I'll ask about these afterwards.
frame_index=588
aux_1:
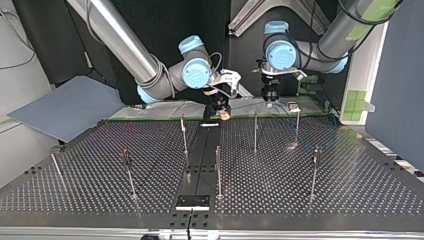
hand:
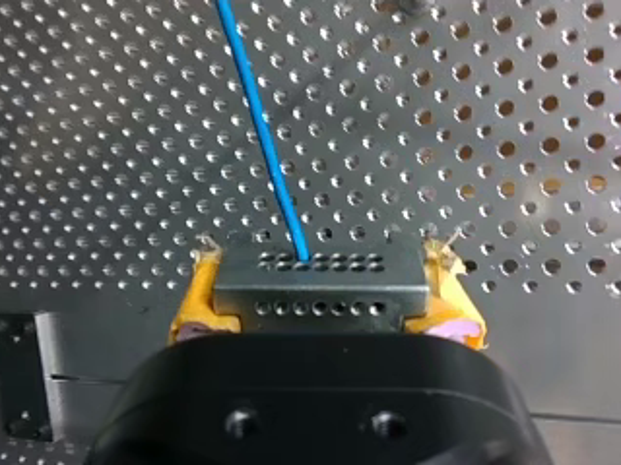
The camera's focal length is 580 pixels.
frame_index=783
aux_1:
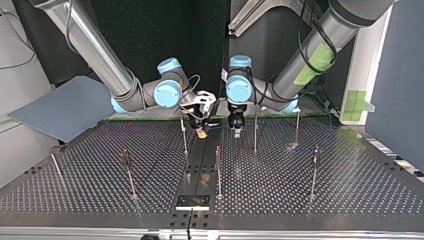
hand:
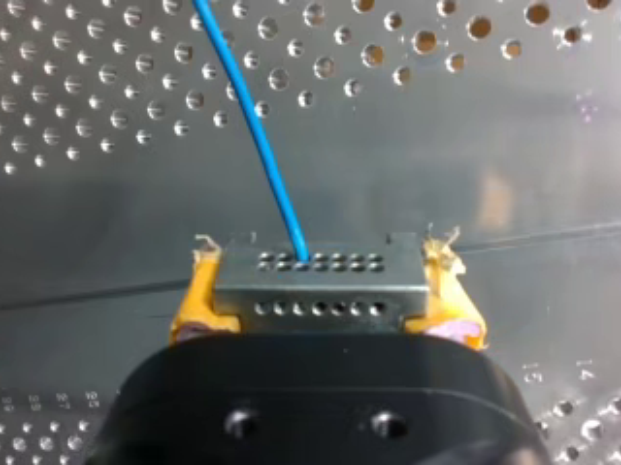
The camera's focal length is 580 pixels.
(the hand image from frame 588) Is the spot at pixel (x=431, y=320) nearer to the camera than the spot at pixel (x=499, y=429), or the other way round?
spot at pixel (x=499, y=429)

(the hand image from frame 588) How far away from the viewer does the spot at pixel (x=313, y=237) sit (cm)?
33.4

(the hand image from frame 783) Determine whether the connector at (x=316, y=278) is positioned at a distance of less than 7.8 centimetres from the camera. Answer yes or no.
no

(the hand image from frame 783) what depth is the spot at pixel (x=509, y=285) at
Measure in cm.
22.6

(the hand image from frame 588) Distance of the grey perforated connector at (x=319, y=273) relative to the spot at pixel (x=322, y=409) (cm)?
4.4

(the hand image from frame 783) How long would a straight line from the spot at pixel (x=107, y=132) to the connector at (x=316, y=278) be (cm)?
18.7

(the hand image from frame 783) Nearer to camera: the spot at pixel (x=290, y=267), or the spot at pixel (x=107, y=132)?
spot at pixel (x=290, y=267)

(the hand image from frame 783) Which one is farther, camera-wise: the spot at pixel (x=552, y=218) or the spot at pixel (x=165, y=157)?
spot at pixel (x=165, y=157)

